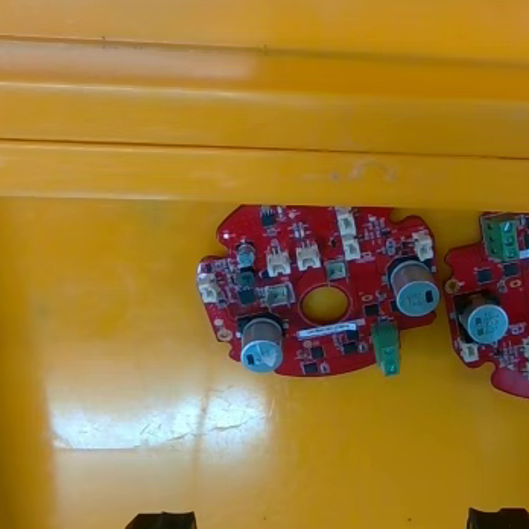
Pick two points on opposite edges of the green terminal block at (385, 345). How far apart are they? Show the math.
True size ≈ 2.1 cm
Endpoints: (385, 323), (385, 374)
Size in pixels = 374 − 323 = 51 px
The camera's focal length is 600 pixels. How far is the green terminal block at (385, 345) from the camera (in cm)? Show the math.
Depth = focal length × true size ÷ size in pixels = 600 × 2.1 ÷ 51 = 24.7 cm
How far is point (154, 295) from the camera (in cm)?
23.9
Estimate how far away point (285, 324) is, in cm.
24.1
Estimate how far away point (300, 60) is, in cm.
20.5
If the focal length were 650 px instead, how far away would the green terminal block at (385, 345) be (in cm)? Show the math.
Depth = focal length × true size ÷ size in pixels = 650 × 2.1 ÷ 51 = 26.8 cm
